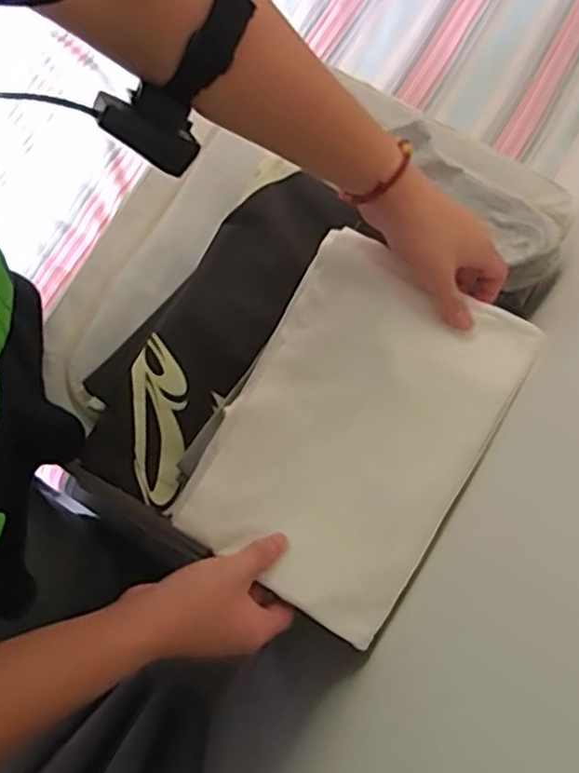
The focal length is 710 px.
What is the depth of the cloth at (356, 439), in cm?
56.2
